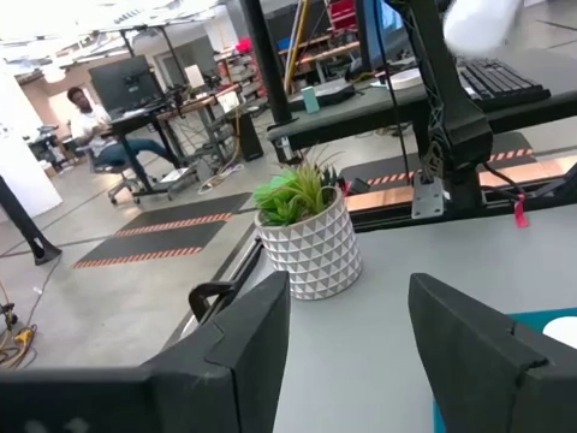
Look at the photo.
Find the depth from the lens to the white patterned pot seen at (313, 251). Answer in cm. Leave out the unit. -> 50.7
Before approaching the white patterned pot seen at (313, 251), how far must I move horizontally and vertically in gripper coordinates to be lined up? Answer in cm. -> left by 1.5, down by 15.6
